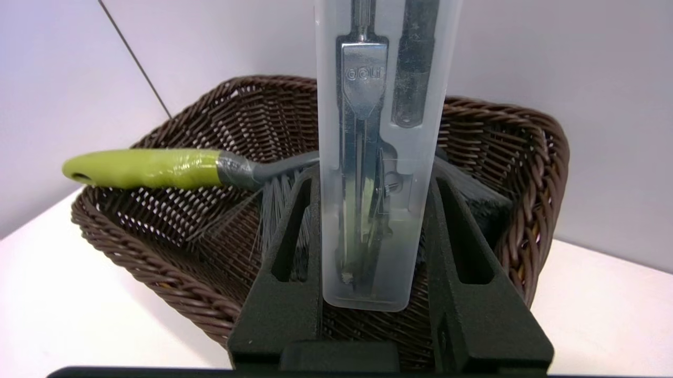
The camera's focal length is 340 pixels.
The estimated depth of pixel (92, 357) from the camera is 26 cm.
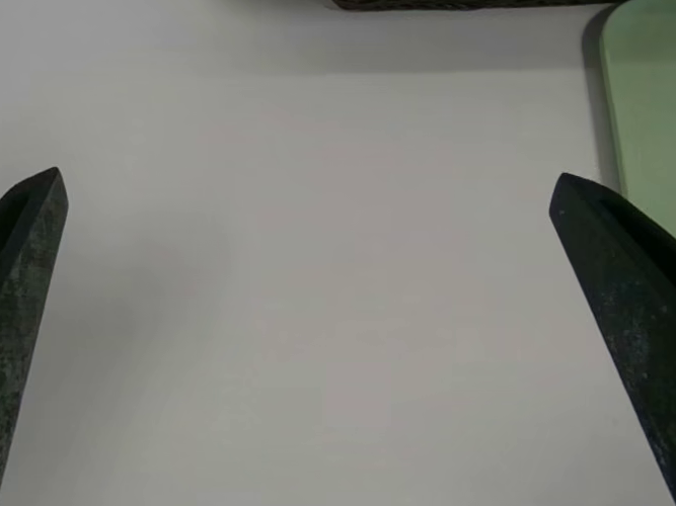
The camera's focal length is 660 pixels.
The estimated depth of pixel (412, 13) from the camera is 44 cm.
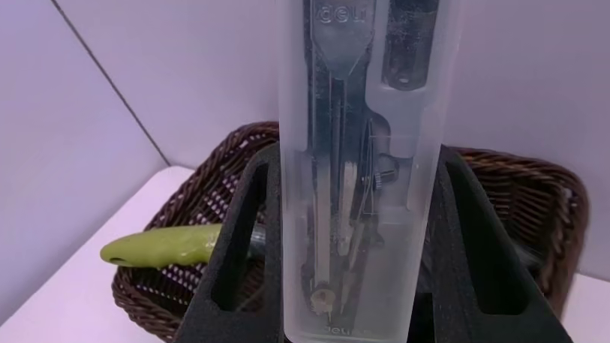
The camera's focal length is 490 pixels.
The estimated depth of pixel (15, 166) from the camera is 52 cm.
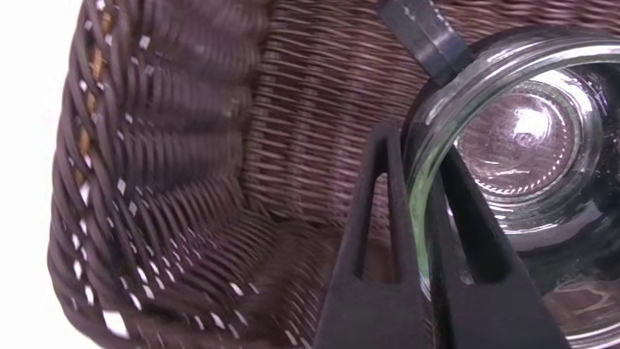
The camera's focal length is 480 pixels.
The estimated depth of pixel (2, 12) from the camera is 25 cm.
